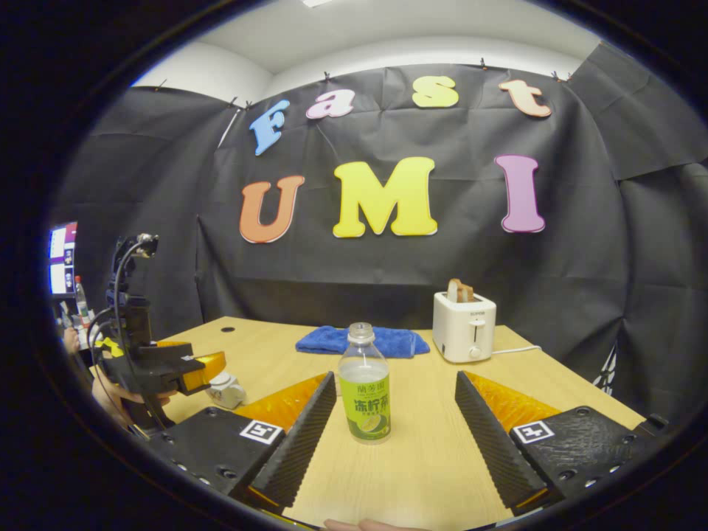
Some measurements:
[INFO] nearest to cam (the surface at [526, 228]|the surface at [391, 439]): surface at [391, 439]
[INFO] viewer distance to the surface at [252, 353] (cm): 54.2
[INFO] camera-to-surface at [452, 268] distance (cm): 65.3
[INFO] greater camera distance (the surface at [538, 398], the surface at [573, 321]): surface at [573, 321]
[INFO] the surface at [233, 346] z distance from camera (cm): 58.0
